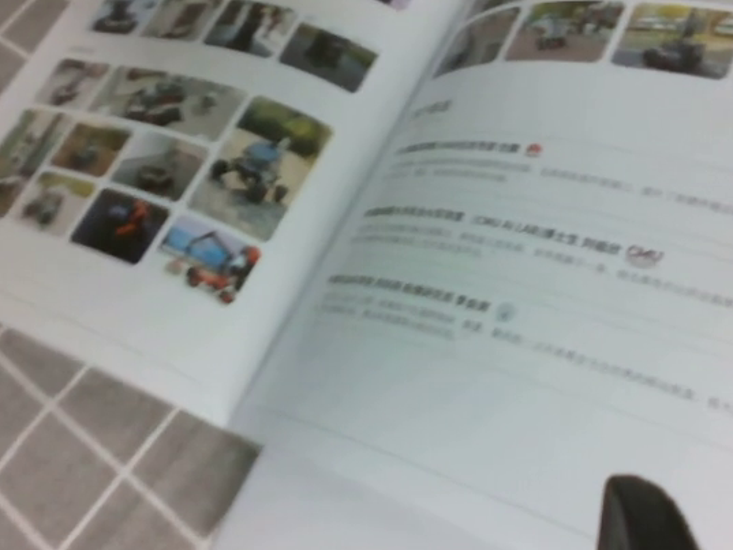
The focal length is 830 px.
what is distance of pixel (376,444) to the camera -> 26.9 centimetres
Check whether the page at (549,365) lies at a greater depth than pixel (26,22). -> no
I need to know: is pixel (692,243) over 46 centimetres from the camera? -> no
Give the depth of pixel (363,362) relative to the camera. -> 28.9 centimetres
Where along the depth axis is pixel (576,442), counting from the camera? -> 24.2 centimetres
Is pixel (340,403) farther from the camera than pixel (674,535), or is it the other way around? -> pixel (340,403)
